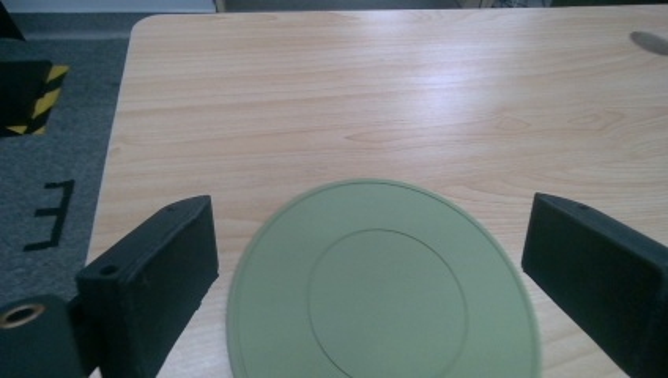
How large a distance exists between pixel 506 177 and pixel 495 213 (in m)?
0.036

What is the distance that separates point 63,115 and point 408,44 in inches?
44.42

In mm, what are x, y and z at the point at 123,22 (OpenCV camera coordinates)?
(-792, -627, 1281)

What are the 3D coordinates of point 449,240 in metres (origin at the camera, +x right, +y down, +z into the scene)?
(0.069, 0.031, 0.201)

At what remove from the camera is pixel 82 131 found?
39.18 inches

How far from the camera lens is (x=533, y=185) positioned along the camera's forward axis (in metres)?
0.240

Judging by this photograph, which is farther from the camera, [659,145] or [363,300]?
[659,145]

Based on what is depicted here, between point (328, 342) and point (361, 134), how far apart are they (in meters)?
0.147

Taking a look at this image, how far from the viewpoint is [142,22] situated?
1.019 ft

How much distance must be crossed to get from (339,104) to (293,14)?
13.7 cm

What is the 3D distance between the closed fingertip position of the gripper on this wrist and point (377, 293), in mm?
83

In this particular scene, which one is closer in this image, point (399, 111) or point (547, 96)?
point (399, 111)

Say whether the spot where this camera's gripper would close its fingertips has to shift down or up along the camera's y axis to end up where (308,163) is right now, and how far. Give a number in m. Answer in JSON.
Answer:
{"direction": "up", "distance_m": 0.024}

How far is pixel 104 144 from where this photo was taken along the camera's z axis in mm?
974

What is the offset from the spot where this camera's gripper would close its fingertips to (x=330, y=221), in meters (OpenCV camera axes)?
(-0.012, 0.013, 0.090)

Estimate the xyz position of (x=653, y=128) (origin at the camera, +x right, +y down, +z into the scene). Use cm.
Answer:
(27.8, -5.2, 29.3)

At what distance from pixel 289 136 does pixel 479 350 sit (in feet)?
0.574

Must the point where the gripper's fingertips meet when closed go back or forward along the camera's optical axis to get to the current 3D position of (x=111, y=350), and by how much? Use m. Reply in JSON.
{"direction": "back", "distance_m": 0.052}

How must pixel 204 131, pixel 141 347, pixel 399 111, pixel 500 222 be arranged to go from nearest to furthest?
1. pixel 141 347
2. pixel 500 222
3. pixel 204 131
4. pixel 399 111

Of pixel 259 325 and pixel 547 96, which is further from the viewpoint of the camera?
pixel 547 96

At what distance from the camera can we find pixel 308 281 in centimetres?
17.9

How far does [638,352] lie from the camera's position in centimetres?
6.7

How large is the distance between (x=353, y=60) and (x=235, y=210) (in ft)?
0.594

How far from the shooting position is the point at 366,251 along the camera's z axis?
0.633 feet

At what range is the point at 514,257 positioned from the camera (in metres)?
0.205

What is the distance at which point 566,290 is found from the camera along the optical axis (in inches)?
3.33

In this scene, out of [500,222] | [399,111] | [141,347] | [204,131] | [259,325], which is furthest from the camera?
[399,111]
